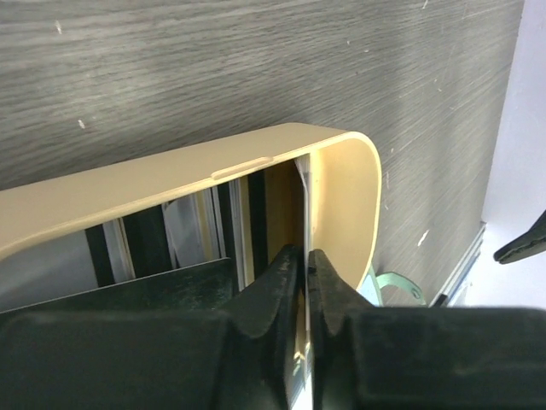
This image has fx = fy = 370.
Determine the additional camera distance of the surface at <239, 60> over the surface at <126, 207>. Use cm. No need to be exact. Roughly 7 centimetres farther from the camera.
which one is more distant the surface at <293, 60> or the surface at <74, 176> That would be the surface at <293, 60>.
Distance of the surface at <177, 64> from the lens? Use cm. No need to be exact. It's roughly 14 centimetres from the lens.
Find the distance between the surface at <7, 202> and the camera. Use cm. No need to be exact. 10 centimetres or so.
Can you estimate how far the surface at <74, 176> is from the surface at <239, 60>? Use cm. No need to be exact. The distance is about 8 centimetres.
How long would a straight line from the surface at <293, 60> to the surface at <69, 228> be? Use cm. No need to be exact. It comes to 13 centimetres.
